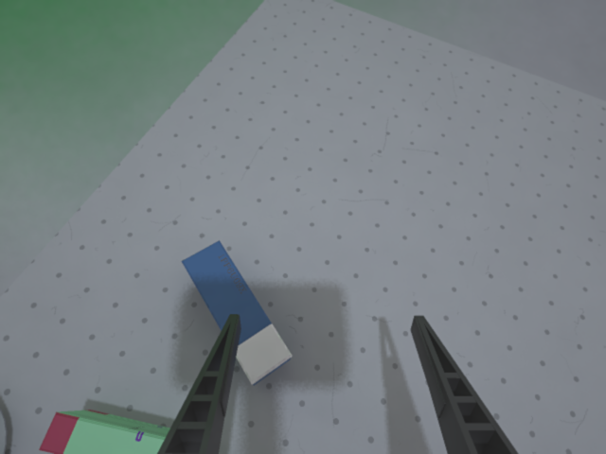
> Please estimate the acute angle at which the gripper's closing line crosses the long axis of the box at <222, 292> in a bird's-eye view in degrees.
55
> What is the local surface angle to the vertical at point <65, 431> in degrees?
90
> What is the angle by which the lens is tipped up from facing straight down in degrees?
26
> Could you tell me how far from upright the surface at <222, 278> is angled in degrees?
90
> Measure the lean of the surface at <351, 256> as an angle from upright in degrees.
90
